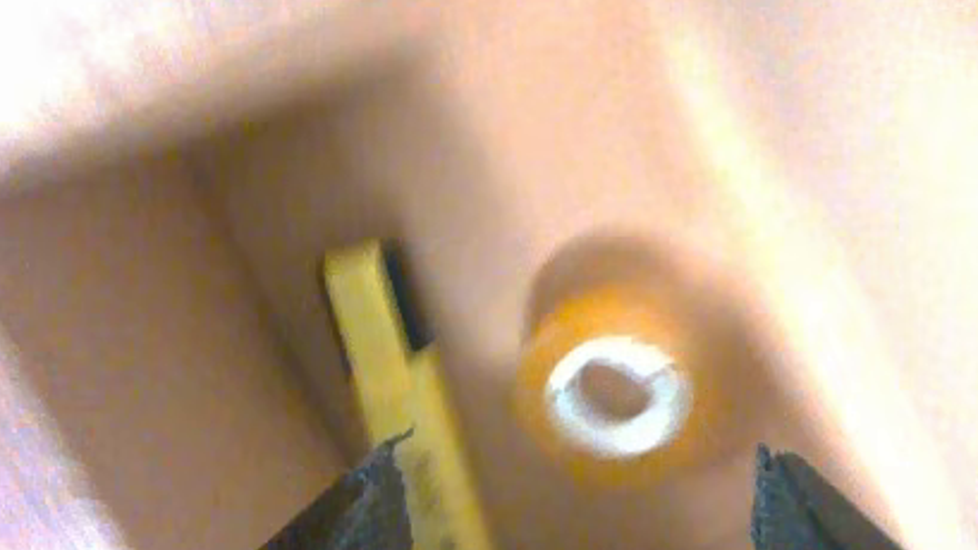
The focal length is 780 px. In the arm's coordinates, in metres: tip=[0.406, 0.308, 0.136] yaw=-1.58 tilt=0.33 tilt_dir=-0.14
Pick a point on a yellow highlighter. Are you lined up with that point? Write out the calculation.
Yellow highlighter: pixel (383, 331)
Spot straight below the gripper: (566, 267)
Offset right in the image ≈ -0.056 m
Offset up in the image ≈ -0.019 m
Image right, in the arm's axes = (cos(yaw), sin(yaw)) = (cos(-1.58), sin(-1.58)) = (-0.009, -1.000)
Image up, in the arm's axes = (-sin(yaw), cos(yaw)) = (1.000, -0.009)
Move = offset right * image right + offset up * image up = -0.056 * (-0.009, -1.000) + (-0.019) * (1.000, -0.009) = (-0.018, 0.056) m
New position = tip + move = (0.406, 0.308) + (-0.018, 0.056) = (0.388, 0.364) m
Length of the move = sqrt((-0.018)^2 + 0.056^2) = 0.059 m
Lined up (within 0.02 m)? 0.059 >= 0.02, so no
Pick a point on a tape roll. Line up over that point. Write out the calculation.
Tape roll: pixel (618, 331)
Spot straight below the gripper: (566, 267)
Offset right in the image ≈ 0.015 m
Offset up in the image ≈ -0.017 m
Image right, in the arm's axes = (cos(yaw), sin(yaw)) = (cos(-1.58), sin(-1.58)) = (-0.009, -1.000)
Image up, in the arm's axes = (-sin(yaw), cos(yaw)) = (1.000, -0.009)
Move = offset right * image right + offset up * image up = 0.015 * (-0.009, -1.000) + (-0.017) * (1.000, -0.009) = (-0.017, -0.015) m
New position = tip + move = (0.406, 0.308) + (-0.017, -0.015) = (0.389, 0.293) m
Length of the move = sqrt((-0.017)^2 + (-0.015)^2) = 0.023 m
Lined up to begin with (within 0.02 m)? 0.023 >= 0.02, so no
